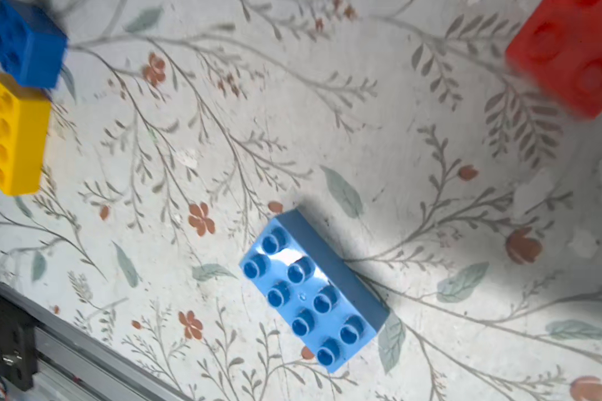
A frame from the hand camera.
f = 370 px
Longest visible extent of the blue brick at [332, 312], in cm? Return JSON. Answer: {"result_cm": 6.1}
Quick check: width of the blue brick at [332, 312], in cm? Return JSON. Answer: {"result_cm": 3.5}
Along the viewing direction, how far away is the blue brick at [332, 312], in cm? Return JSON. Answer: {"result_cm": 15.7}
